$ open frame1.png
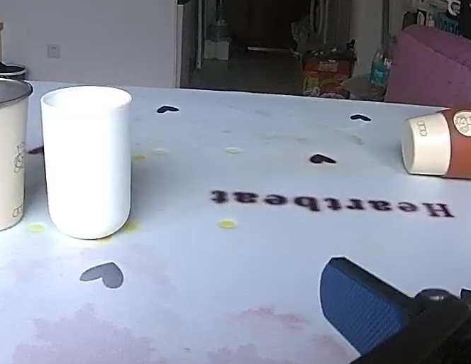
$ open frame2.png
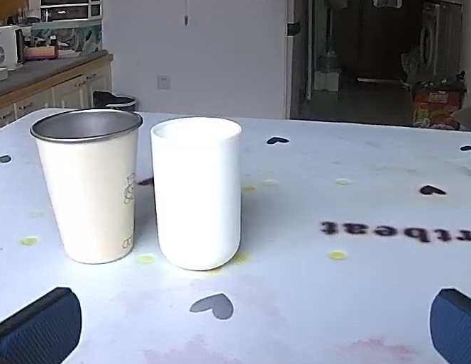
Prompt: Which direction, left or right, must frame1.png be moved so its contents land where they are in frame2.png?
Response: right

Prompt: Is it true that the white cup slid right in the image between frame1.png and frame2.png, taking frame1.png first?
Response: yes

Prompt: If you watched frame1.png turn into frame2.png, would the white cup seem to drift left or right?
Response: right

